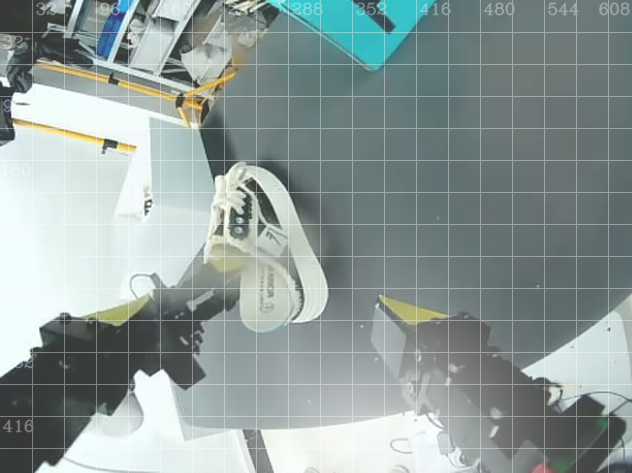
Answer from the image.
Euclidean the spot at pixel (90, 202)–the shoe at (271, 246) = 163.3 cm
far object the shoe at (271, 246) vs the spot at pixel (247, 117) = The spot at pixel (247, 117)
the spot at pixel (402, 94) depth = 29.3 cm
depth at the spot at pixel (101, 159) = 147.0 cm
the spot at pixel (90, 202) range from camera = 136.2 cm
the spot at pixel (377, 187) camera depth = 31.4 cm
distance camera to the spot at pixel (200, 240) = 56.8 cm
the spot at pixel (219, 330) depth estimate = 50.8 cm
